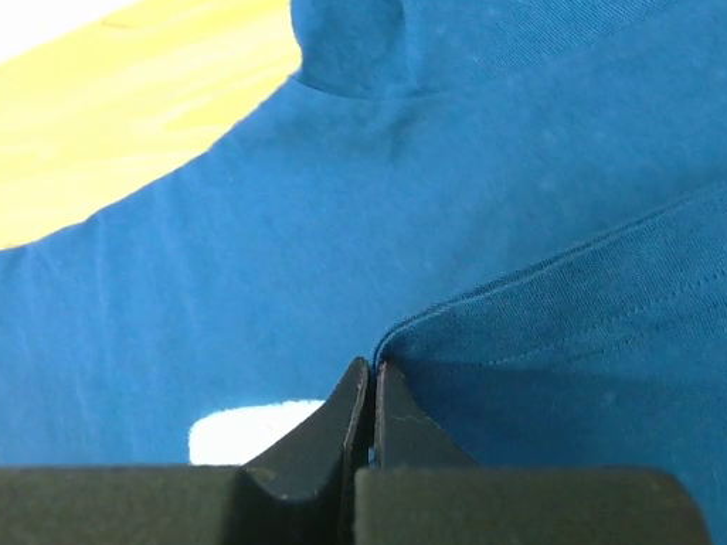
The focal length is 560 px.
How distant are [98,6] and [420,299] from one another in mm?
280

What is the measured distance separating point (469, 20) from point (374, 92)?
0.121 feet

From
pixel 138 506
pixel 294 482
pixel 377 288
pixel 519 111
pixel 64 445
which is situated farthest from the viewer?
pixel 64 445

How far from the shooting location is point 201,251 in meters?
0.262

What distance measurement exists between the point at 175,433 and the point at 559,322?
0.204 m

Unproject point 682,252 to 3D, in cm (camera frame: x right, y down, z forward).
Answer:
(7.8, -0.5, 13.2)

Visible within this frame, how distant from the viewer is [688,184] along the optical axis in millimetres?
135

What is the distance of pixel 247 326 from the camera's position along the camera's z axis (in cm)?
24.1

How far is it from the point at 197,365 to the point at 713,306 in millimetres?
213

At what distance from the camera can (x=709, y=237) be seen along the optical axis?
0.129 m

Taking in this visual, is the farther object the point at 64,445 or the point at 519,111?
the point at 64,445

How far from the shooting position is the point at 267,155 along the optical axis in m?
0.230

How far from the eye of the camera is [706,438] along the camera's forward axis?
129mm

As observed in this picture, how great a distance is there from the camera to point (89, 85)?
0.340 m

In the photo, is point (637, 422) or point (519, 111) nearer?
point (637, 422)

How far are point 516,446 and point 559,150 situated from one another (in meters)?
0.085

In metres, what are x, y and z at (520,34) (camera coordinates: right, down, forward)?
(0.046, -0.070, 0.163)

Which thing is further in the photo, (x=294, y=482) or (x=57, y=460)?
(x=57, y=460)

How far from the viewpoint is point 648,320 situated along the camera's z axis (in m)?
0.138

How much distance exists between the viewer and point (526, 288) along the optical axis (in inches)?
5.68

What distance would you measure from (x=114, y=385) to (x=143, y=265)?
73 mm

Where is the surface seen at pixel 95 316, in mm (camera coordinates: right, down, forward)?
(-153, 25, 326)

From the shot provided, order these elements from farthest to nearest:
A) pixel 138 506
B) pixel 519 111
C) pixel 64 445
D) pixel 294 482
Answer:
pixel 64 445, pixel 519 111, pixel 294 482, pixel 138 506
